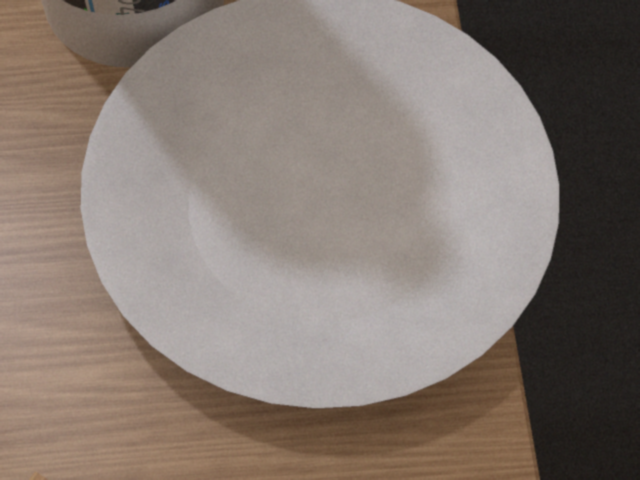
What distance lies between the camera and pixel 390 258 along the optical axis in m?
0.496

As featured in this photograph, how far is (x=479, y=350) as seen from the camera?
457 mm

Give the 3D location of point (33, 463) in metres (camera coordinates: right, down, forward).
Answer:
(-0.114, 0.089, 0.456)

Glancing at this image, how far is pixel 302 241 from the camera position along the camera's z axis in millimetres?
499

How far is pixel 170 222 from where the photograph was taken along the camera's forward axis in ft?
1.633

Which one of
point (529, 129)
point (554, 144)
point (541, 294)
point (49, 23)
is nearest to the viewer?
point (529, 129)

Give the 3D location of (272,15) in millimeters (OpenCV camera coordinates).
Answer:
(-22, -104, 533)

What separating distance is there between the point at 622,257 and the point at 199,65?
3.354ft

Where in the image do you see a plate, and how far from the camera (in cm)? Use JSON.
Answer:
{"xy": [320, 199], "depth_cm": 50.8}

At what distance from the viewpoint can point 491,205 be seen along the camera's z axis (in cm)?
50.1

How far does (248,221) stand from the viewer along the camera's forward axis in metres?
0.503

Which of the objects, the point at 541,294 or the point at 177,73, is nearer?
the point at 177,73

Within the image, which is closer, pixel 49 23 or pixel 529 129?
pixel 529 129

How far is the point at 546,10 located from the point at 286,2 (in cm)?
115.0

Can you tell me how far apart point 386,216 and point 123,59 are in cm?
14.5

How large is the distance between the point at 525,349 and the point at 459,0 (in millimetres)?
525

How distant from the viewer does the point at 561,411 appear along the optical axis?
135.2 cm

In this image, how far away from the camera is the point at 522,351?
138.4 cm
